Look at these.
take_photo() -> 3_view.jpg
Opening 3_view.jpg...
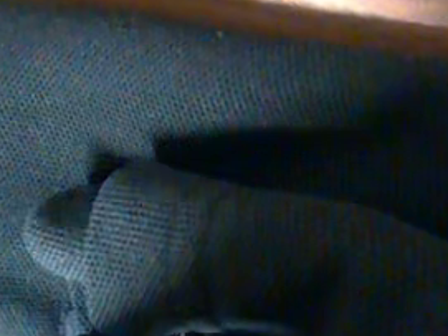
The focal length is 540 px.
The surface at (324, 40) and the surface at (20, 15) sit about 0.050 meters from each other.
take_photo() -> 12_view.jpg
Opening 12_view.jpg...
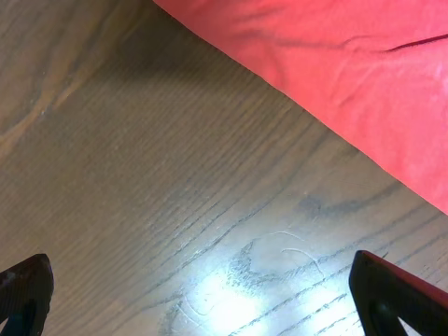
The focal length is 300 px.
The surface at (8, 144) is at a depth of 0.230 meters.
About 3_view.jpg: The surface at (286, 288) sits 0.071 meters from the camera.
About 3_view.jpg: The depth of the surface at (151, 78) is 0.078 meters.
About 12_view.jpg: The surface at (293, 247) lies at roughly 0.237 meters from the camera.
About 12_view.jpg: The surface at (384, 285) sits 0.080 meters from the camera.
